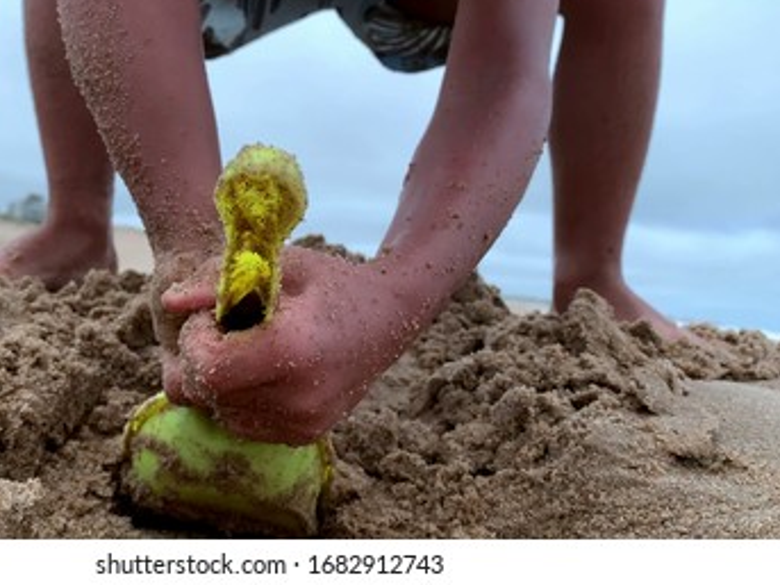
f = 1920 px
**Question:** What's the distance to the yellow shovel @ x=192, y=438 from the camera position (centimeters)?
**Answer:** The depth is 80.3 cm.

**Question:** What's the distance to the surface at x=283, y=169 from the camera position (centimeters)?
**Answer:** The depth is 71.4 cm.

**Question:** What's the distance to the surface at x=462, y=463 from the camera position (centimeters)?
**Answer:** The depth is 87.9 cm.

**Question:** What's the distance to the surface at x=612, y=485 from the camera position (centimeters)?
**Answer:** The depth is 84.1 cm.

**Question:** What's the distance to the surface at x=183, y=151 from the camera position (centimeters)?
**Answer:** The depth is 80.0 cm.

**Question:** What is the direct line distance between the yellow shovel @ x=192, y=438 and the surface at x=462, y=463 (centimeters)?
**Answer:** roughly 14.4 cm

